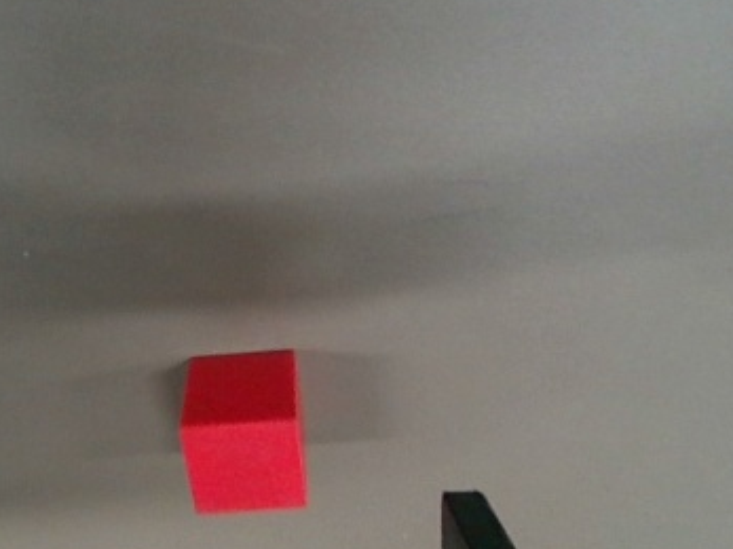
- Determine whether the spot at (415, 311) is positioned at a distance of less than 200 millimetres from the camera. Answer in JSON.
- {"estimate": false}
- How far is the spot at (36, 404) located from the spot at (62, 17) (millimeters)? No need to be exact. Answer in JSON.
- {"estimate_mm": 133}
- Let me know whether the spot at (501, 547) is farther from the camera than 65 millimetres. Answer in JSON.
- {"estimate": true}
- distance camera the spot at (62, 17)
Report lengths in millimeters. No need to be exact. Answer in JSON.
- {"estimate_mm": 203}
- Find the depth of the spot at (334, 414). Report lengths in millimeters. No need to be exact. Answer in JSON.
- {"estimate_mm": 282}
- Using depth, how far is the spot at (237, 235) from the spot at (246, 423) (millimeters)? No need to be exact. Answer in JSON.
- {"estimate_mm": 55}
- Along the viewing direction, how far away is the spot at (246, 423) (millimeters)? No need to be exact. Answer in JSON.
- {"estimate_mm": 238}
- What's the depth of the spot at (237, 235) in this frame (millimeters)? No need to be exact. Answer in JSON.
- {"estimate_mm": 243}
